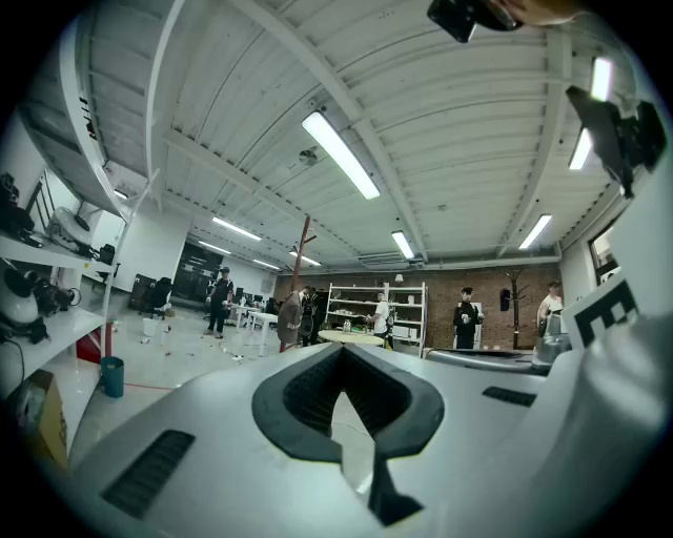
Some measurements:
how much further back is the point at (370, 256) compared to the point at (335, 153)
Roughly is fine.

3.0 metres

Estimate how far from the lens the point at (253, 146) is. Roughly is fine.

1.5 metres

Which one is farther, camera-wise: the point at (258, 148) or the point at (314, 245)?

The point at (314, 245)

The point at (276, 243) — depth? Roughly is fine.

4.5 metres

